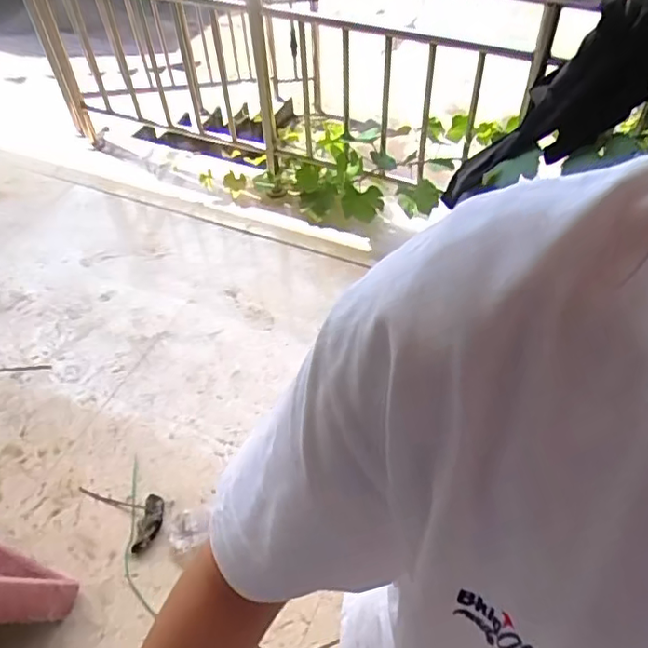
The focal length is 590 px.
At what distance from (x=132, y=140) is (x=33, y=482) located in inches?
60.55

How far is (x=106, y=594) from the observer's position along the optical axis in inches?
55.36

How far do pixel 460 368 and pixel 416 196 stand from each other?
69.96 inches

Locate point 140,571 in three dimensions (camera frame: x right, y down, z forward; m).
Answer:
(-0.440, 0.592, 1.440)

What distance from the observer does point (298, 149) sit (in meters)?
2.31

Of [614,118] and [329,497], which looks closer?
[329,497]

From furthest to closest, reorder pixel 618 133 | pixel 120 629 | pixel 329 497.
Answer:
pixel 618 133 > pixel 120 629 > pixel 329 497

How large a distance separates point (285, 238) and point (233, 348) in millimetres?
517

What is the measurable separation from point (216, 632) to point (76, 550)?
4.096 ft

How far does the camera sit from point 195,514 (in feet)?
4.95

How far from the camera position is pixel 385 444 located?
0.24 meters

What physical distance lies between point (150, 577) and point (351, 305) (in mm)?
1393

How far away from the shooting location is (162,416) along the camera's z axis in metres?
1.70

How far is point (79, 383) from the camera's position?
1791 millimetres

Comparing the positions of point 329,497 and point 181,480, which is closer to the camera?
point 329,497

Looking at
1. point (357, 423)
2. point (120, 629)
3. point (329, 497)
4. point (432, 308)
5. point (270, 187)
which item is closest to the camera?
point (432, 308)

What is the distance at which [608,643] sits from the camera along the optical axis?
0.698 feet

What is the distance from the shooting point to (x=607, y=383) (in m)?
0.19

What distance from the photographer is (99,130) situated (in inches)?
99.94

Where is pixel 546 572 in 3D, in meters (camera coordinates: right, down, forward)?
(0.083, 0.092, 0.218)

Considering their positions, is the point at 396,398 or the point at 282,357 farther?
the point at 282,357

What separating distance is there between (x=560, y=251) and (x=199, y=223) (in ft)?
7.01

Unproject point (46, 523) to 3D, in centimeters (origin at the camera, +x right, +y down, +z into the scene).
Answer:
(-69.2, 49.8, 150.4)
